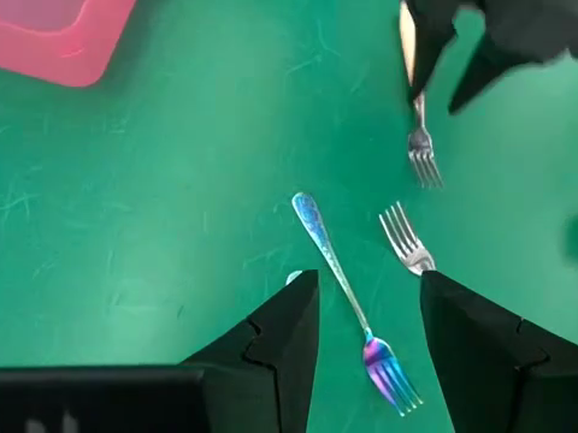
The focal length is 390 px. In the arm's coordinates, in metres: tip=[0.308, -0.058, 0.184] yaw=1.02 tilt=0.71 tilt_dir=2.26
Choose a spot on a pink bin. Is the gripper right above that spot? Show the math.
Pink bin: at (43, 37)
Spot straight below the gripper: (280, 325)
Gap right in the picture ≈ -0.160 m
Gap up in the picture ≈ 0.163 m
Picture right, in the arm's axes = (cos(yaw), sin(yaw)) = (cos(1.02), sin(1.02)) = (0.523, 0.852)
Picture up, in the arm's axes = (-sin(yaw), cos(yaw)) = (-0.852, 0.523)
Move = gap right × picture right + gap up × picture up = -0.160 × (0.523, 0.852) + 0.163 × (-0.852, 0.523) = (-0.223, -0.051) m
Target = tip + move = (0.308, -0.058) + (-0.223, -0.051) = (0.085, -0.109) m
Distance to move = √((-0.223)² + (-0.051)²) = 0.229 m
Lined up (within 0.02 m)? 0.229 ≥ 0.02, so no
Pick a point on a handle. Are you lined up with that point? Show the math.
Handle: at (305, 206)
Spot straight below the gripper: (280, 325)
Gap right in the picture ≈ 0.015 m
Gap up in the picture ≈ 0.092 m
Picture right, in the arm's axes = (cos(yaw), sin(yaw)) = (cos(1.02), sin(1.02)) = (0.523, 0.852)
Picture up, in the arm's axes = (-sin(yaw), cos(yaw)) = (-0.852, 0.523)
Move = gap right × picture right + gap up × picture up = 0.015 × (0.523, 0.852) + 0.092 × (-0.852, 0.523) = (-0.071, 0.061) m
Target = tip + move = (0.308, -0.058) + (-0.071, 0.061) = (0.237, 0.003) m
Distance to move = √((-0.071)² + 0.061²) = 0.094 m
Lined up (within 0.02 m)? 0.094 ≥ 0.02, so no
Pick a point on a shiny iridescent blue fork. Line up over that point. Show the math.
Shiny iridescent blue fork: at (383, 367)
Spot straight below the gripper: (280, 325)
Gap right in the picture ≈ 0.076 m
Gap up in the picture ≈ -0.030 m
Picture right, in the arm's axes = (cos(yaw), sin(yaw)) = (cos(1.02), sin(1.02)) = (0.523, 0.852)
Picture up, in the arm's axes = (-sin(yaw), cos(yaw)) = (-0.852, 0.523)
Move = gap right × picture right + gap up × picture up = 0.076 × (0.523, 0.852) + (-0.030) × (-0.852, 0.523) = (0.065, 0.049) m
Target = tip + move = (0.308, -0.058) + (0.065, 0.049) = (0.373, -0.009) m
Distance to move = √(0.065² + 0.049²) = 0.081 m
Lined up already (within 0.02 m)? 0.081 ≥ 0.02, so no
